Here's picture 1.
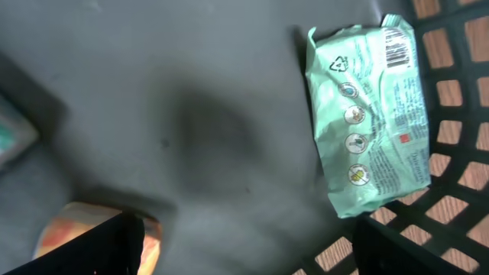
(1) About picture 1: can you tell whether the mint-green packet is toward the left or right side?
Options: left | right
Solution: right
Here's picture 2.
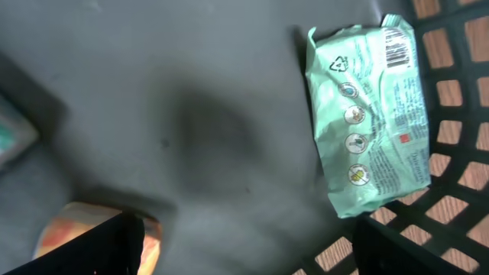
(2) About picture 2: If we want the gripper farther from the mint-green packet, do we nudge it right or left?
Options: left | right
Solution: left
